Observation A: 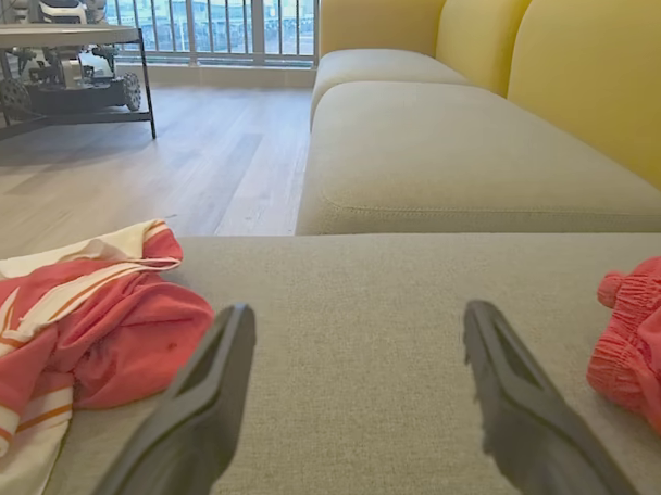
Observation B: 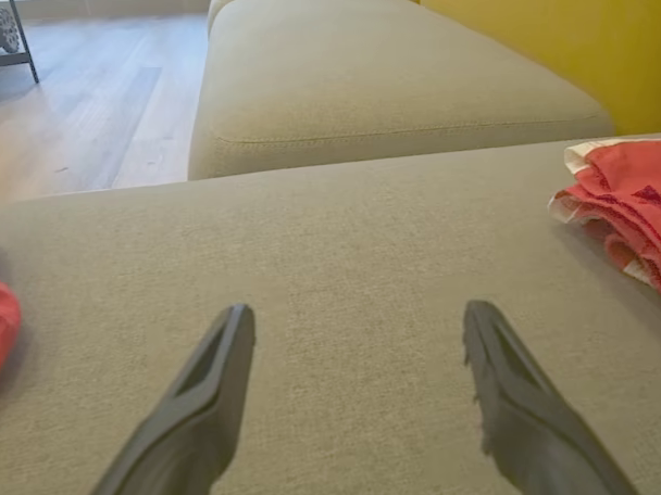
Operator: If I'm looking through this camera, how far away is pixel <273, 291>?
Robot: 29 centimeters
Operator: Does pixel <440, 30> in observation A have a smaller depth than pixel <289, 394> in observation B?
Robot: no
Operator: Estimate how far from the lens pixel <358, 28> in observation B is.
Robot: 102 centimeters
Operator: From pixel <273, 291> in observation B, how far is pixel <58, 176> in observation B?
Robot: 133 centimeters
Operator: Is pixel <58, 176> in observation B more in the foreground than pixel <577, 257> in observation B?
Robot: no
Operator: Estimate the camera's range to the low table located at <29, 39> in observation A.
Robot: 191 centimeters
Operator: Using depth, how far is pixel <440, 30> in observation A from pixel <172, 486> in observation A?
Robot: 298 centimeters
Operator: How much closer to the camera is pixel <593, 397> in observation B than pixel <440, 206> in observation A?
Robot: 51 centimeters
